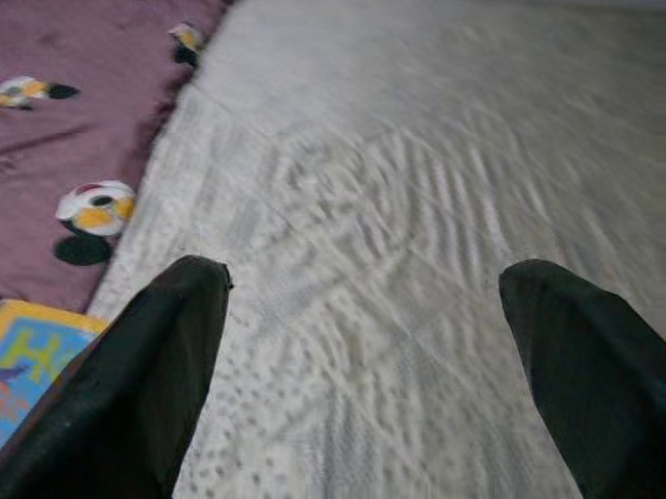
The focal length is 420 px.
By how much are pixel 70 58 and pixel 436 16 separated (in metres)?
0.848

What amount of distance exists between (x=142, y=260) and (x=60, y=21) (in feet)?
2.163

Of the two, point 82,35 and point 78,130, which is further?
point 82,35

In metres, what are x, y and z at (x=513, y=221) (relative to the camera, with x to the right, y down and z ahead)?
(0.251, -0.035, 0.590)

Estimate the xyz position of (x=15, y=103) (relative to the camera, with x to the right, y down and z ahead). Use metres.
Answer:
(-0.496, -0.224, 0.657)

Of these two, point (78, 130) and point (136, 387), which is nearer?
point (136, 387)

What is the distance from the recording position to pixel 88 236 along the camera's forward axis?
49.7cm

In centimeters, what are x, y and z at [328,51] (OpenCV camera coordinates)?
(-1.2, -41.9, 90.2)

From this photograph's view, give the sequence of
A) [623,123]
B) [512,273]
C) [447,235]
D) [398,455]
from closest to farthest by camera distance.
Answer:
[512,273]
[398,455]
[447,235]
[623,123]

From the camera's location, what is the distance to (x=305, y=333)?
0.451m

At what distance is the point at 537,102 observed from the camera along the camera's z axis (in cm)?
82.6

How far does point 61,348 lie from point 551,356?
0.443 metres

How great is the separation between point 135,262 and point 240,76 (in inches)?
18.31

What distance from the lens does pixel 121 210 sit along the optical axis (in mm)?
537

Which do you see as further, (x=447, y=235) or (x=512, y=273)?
(x=447, y=235)

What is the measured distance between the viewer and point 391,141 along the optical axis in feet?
2.283

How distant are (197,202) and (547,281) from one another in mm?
542

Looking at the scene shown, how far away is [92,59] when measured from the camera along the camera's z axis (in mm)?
764

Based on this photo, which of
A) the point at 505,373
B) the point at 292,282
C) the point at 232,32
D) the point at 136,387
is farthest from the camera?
the point at 232,32

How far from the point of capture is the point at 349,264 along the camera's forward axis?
517 mm

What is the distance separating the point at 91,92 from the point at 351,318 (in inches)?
23.04

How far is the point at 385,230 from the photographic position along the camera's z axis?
1.841 feet

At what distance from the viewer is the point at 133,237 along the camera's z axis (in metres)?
0.526
